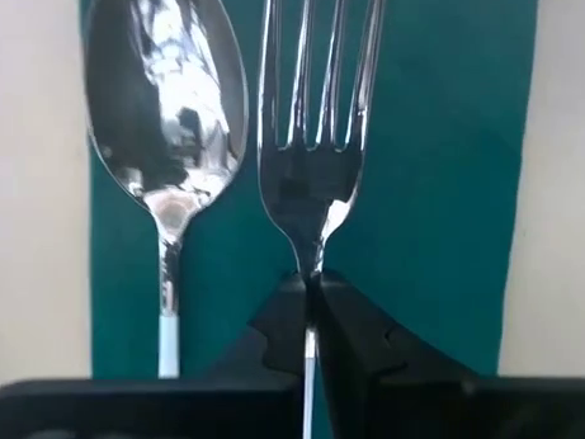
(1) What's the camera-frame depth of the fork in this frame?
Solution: 110 mm
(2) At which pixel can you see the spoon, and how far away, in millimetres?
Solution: (165, 108), 105 mm
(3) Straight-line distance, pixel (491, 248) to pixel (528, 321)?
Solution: 26 mm
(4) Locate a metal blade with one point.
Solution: not in the image
